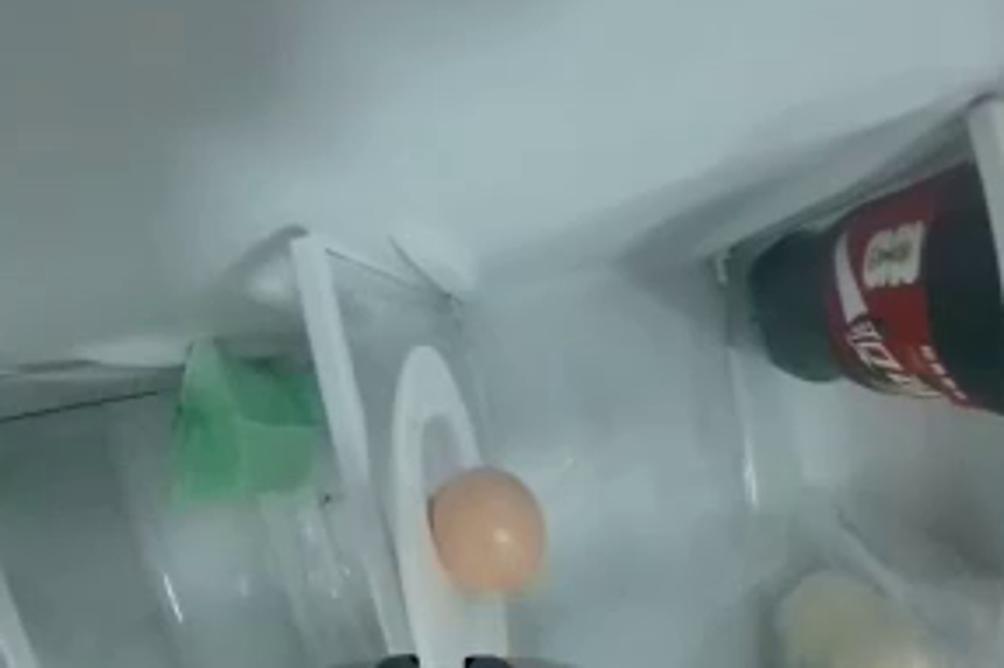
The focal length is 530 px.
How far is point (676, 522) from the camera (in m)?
0.40
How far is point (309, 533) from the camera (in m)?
0.43
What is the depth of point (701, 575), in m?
0.40
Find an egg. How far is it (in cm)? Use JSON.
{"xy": [484, 515], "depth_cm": 15.4}
